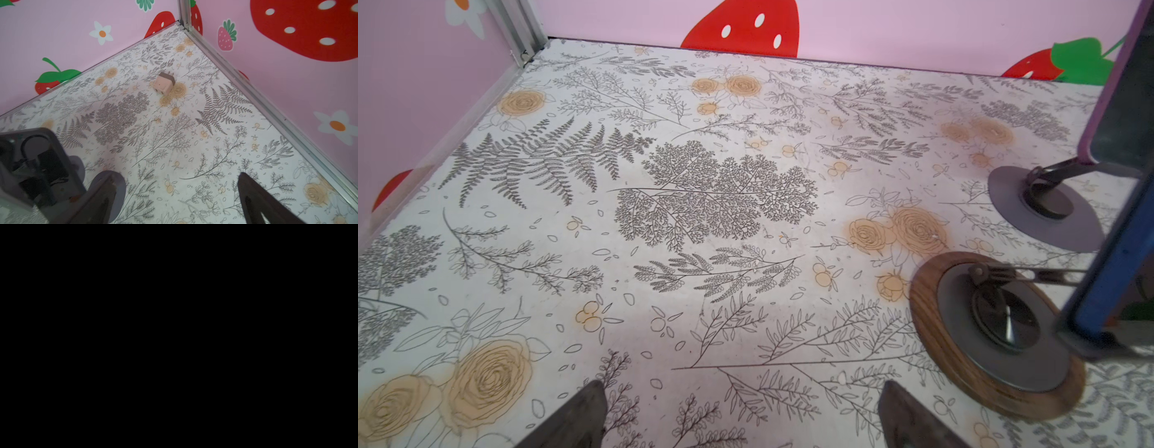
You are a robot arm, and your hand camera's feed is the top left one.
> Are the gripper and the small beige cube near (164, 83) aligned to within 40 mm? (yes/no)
yes
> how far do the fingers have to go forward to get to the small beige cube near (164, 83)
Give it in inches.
9.2 in
